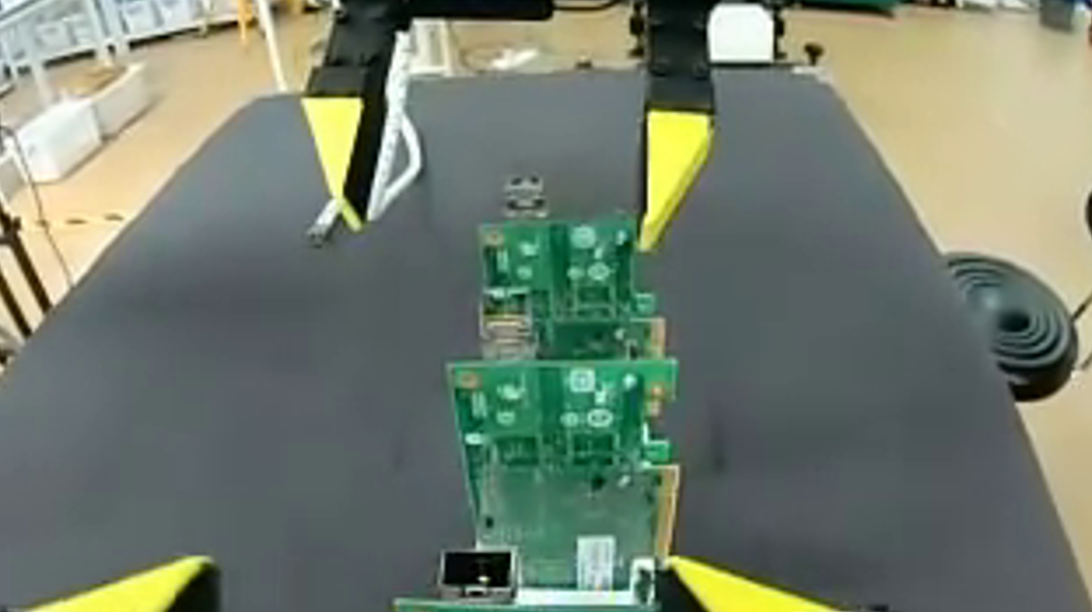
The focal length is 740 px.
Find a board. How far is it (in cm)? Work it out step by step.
Location: (568, 473)
Endpoints: (467, 475), (677, 475)
Size in pixels = 677 - 467 = 210 px
True size ≈ 6.8 cm
Distance = focal length * true size / size in pixels = 740 * 6.8 / 210 = 24.0 cm
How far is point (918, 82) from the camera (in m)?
2.445
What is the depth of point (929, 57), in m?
2.638
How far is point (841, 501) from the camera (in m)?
0.313
